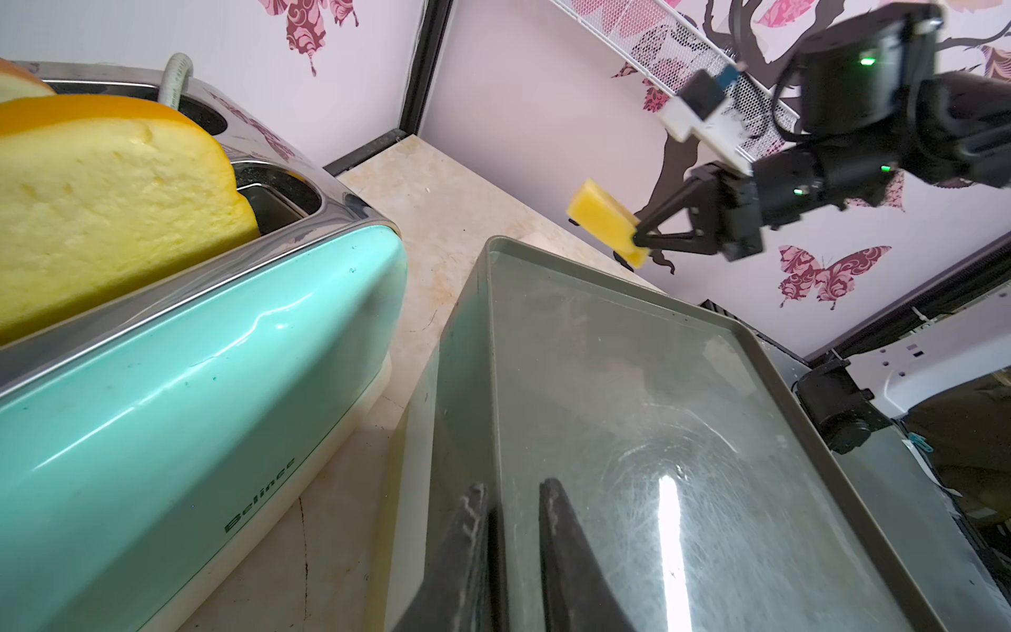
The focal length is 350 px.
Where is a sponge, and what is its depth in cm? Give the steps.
Location: (598, 214)
Opposite edges: (576, 194), (649, 255)
Span in the image = sqrt((649 - 576)^2 + (255 - 194)^2) = 95 px
Actual span ≈ 9.5 cm
Depth = focal length * actual span / span in the image = 350 * 9.5 / 95 = 35.0 cm
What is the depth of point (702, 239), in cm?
33.0
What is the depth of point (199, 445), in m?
0.121
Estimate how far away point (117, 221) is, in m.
0.114
